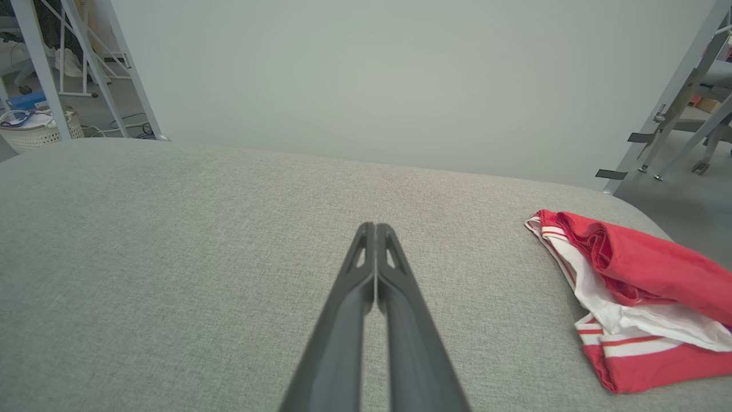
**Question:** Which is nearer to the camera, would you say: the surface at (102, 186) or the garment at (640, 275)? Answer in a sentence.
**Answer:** Of the surface at (102, 186) and the garment at (640, 275), nearest the camera position is the garment at (640, 275).

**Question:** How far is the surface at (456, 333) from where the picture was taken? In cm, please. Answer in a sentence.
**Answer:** Seen from the camera, the surface at (456, 333) lies at a depth of 22.5 cm.

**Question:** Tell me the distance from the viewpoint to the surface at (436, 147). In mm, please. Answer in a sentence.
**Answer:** The surface at (436, 147) has a depth from the camera of 671 mm.

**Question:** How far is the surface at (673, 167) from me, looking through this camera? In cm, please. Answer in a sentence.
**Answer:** The camera sees the surface at (673, 167) at a depth of 136.4 cm.

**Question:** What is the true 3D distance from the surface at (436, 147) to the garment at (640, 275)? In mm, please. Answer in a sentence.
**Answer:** The actual distance between the surface at (436, 147) and the garment at (640, 275) is close to 490 mm.

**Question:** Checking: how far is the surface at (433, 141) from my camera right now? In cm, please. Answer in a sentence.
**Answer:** Seen from the camera, the surface at (433, 141) lies at a depth of 66.1 cm.

